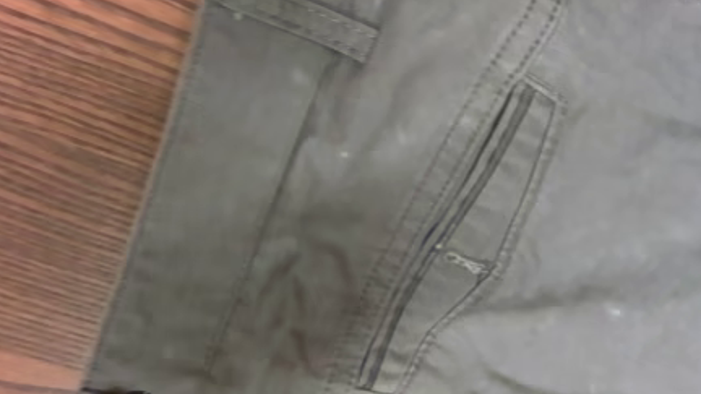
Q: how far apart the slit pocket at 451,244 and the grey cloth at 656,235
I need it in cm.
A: 8.8 centimetres
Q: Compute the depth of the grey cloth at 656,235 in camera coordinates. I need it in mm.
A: 208 millimetres
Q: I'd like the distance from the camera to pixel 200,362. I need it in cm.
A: 22.3 centimetres
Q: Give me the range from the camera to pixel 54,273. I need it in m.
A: 0.213 metres
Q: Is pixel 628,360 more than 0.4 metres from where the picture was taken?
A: no
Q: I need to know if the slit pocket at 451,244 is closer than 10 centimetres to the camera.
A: no
